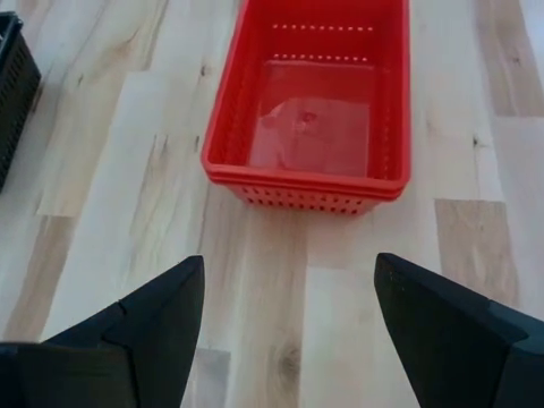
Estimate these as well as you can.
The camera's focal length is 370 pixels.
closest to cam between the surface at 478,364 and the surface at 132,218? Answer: The surface at 478,364.
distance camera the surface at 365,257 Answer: 0.253 metres.
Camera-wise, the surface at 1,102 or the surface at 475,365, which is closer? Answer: The surface at 475,365.
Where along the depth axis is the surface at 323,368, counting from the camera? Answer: 0.226 metres.
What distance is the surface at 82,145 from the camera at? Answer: 0.308 metres.
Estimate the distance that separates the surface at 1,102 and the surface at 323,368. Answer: 0.308 metres.
